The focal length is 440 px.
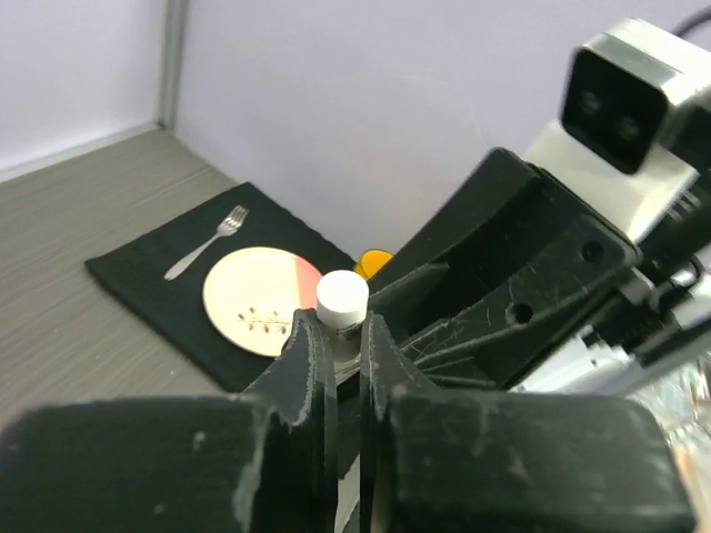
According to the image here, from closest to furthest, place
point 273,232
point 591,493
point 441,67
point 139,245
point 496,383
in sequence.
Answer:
point 591,493
point 496,383
point 441,67
point 139,245
point 273,232

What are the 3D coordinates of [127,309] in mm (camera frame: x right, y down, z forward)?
(-317, 56, 599)

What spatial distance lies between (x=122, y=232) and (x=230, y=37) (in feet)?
1.26

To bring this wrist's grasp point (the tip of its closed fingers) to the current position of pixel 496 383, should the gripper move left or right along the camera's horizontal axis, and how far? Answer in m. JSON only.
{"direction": "right", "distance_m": 0.060}

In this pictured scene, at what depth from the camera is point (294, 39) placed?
0.70 meters

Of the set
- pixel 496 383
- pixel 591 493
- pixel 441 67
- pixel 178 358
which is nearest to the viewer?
pixel 591 493

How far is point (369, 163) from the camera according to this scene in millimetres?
757

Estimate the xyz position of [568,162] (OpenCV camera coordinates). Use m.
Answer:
(0.088, -0.044, 0.180)

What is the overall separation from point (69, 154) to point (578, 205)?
84.7 centimetres

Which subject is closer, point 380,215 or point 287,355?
point 287,355

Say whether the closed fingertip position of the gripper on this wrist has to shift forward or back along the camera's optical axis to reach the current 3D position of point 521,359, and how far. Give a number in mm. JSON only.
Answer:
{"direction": "forward", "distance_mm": 21}

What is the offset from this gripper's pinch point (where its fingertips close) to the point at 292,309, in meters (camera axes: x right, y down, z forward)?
(-0.097, 0.045, 0.539)

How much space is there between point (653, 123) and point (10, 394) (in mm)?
620

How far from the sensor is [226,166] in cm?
91.0

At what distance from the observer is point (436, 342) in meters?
0.15

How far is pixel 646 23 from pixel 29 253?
716mm

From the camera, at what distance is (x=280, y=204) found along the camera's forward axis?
2.911 feet

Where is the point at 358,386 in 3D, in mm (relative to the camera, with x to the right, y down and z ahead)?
(1, 41, 152)

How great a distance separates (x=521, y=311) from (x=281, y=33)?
704 millimetres

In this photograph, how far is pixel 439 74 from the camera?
0.63 metres

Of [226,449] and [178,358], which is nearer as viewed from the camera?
[226,449]

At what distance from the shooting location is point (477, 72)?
1.991ft

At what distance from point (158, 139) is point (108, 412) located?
37.21 inches

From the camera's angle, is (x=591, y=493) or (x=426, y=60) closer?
(x=591, y=493)

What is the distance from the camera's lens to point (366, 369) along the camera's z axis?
94 mm

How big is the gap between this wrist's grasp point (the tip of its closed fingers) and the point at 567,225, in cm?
9.5

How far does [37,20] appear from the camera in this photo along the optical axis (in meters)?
0.61
